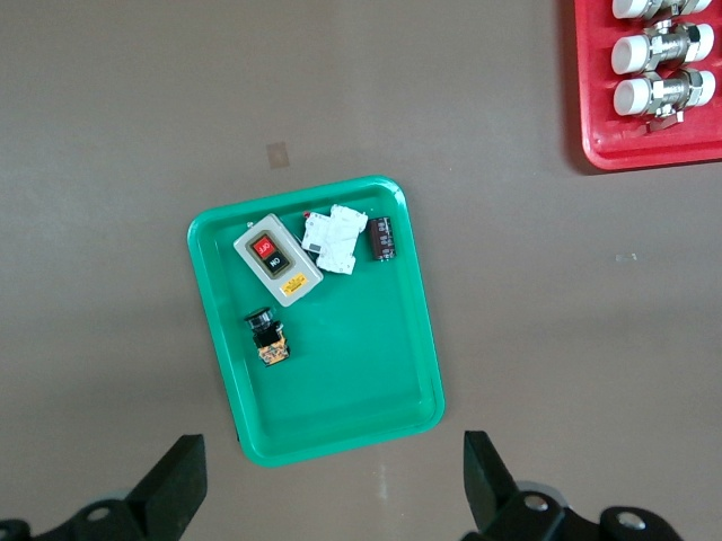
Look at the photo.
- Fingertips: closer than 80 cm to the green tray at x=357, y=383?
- Yes.
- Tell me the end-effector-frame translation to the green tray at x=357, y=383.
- Left by 0.1 cm / down by 11.6 cm / forward by 40.0 cm.
